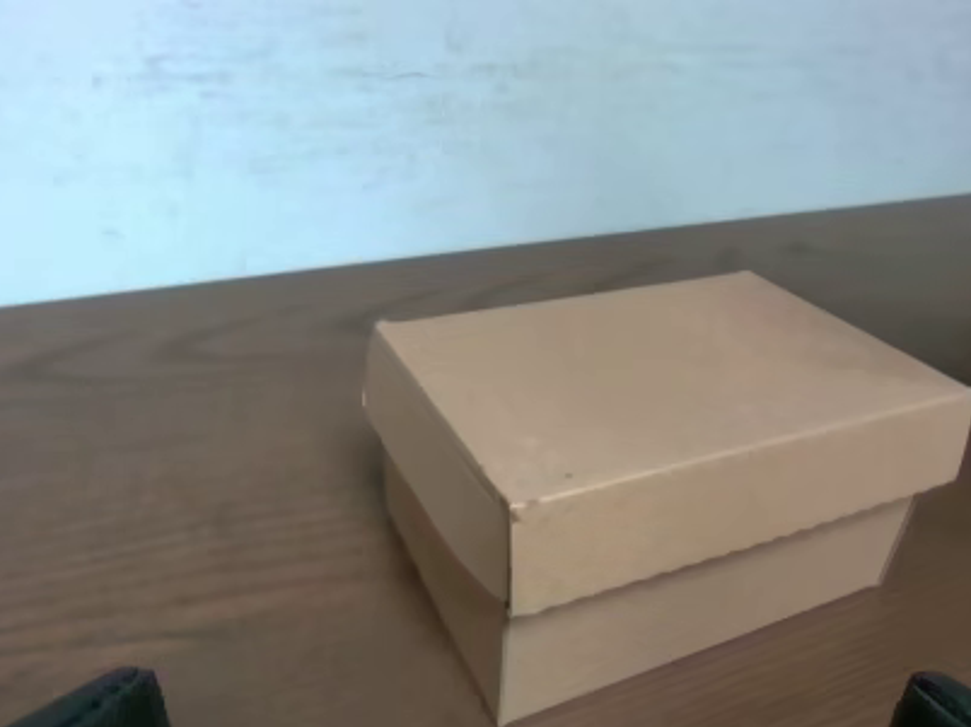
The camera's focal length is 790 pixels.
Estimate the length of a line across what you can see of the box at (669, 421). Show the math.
Physical size ≈ 15.6 cm
Endpoints: (621, 293), (748, 629)
Apparent size = √((748 - 621)² + (629 - 293)²) = 359 px
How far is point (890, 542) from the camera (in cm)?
34.5
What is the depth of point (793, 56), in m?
0.698
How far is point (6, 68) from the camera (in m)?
0.466
